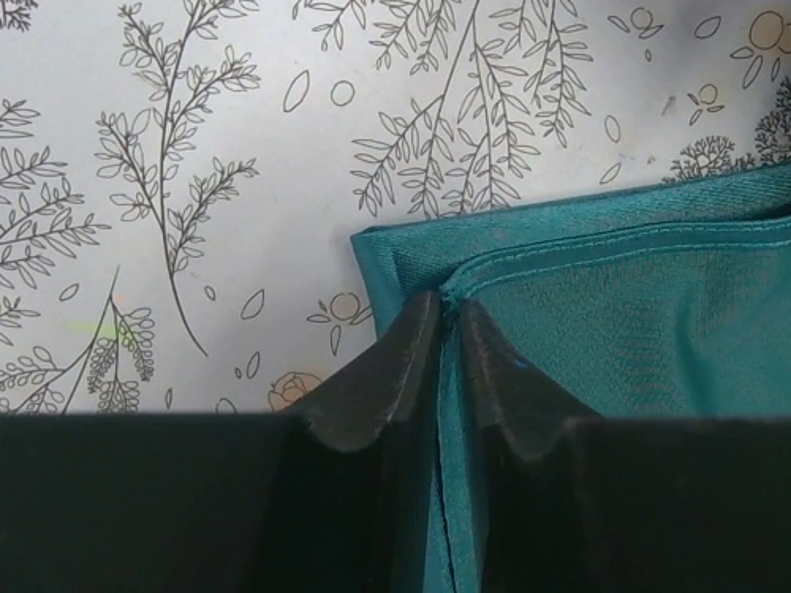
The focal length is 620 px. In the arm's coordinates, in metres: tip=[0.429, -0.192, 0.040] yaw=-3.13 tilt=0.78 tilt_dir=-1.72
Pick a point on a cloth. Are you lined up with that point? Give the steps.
Cloth: at (760, 291)
Spot straight below the gripper: (442, 300)
Offset right in the image ≈ 0.094 m
Offset up in the image ≈ -0.001 m
Image right, in the arm's axes = (cos(yaw), sin(yaw)) = (cos(-3.13), sin(-3.13)) = (-1.000, -0.012)
Image up, in the arm's axes = (-sin(yaw), cos(yaw)) = (0.012, -1.000)
Move = offset right * image right + offset up * image up = 0.094 * (-1.000, -0.012) + (-0.001) * (0.012, -1.000) = (-0.094, 0.000) m
Target = tip + move = (0.429, -0.192) + (-0.094, 0.000) = (0.335, -0.192) m
Length of the move = sqrt((-0.094)^2 + 0.000^2) = 0.094 m
Lined up (within 0.02 m)? 0.094 >= 0.02, so no
